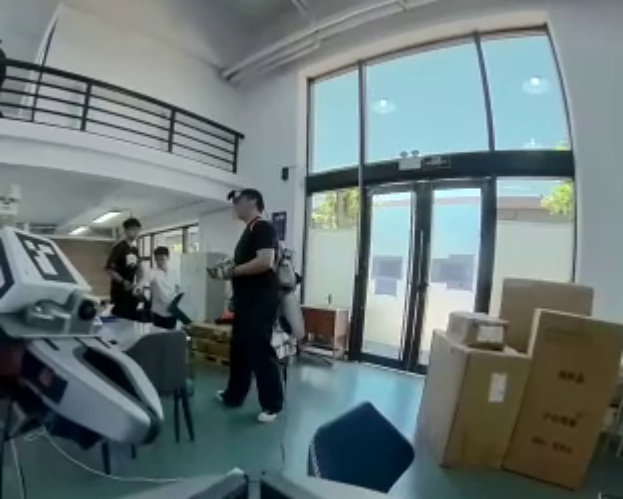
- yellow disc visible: no
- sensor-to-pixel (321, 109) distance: 4.93 meters
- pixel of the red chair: no red chair in this image
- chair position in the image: (367, 441)
